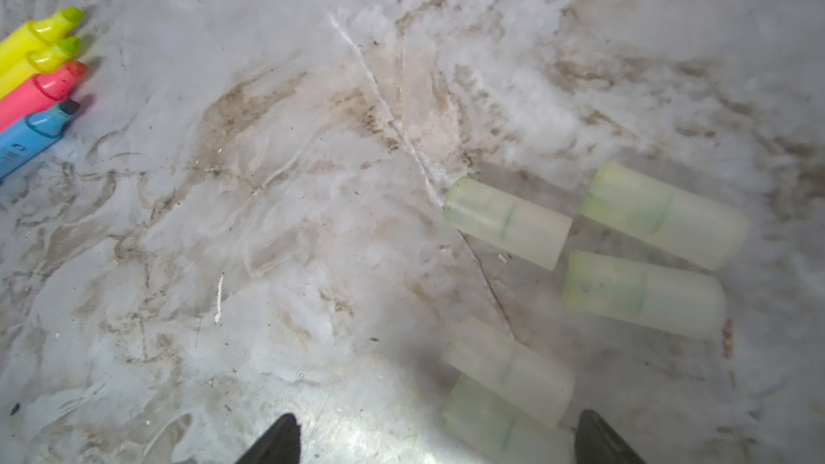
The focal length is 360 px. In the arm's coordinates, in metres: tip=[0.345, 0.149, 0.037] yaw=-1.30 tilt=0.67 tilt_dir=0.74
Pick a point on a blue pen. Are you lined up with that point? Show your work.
Blue pen: at (36, 131)
Where the gripper would land if lowered straight down: (456, 402)
Error right in the image ≈ -0.216 m
Error up in the image ≈ 0.107 m
Image right, in the arm's axes = (cos(yaw), sin(yaw)) = (cos(-1.30), sin(-1.30)) = (0.267, -0.964)
Image up, in the arm's axes = (-sin(yaw), cos(yaw)) = (0.964, 0.267)
Move = error right × image right + error up × image up = -0.216 × (0.267, -0.964) + 0.107 × (0.964, 0.267) = (0.045, 0.237) m
New position = tip + move = (0.345, 0.149) + (0.045, 0.237) = (0.390, 0.386) m
Length of the move = √(0.045² + 0.237²) = 0.241 m
Lined up (within 0.02 m)? 0.241 ≥ 0.02, so no
